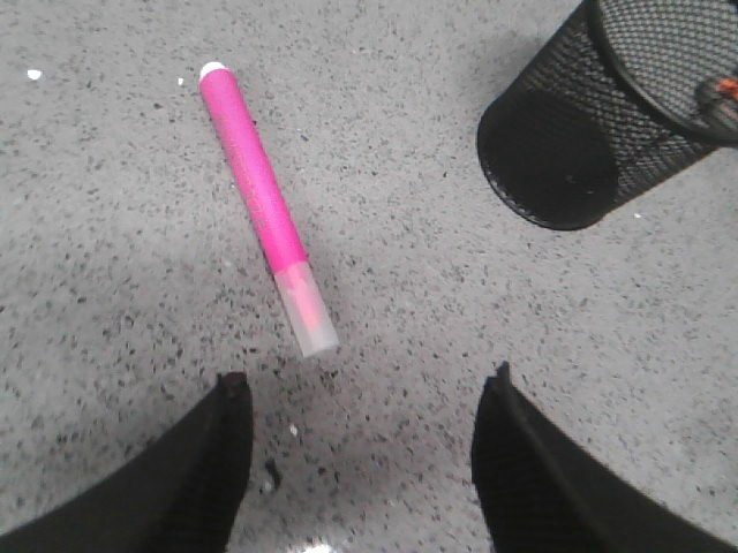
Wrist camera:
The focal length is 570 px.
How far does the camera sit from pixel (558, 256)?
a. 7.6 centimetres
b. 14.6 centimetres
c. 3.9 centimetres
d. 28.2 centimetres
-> d.
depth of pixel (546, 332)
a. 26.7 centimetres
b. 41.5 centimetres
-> a.
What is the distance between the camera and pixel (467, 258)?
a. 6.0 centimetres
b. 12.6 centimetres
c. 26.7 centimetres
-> c.
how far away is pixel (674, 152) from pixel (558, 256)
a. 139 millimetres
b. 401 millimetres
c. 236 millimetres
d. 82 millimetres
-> d.
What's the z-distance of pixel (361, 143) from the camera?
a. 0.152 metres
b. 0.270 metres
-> b.
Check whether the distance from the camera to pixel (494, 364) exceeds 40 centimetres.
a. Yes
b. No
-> b.
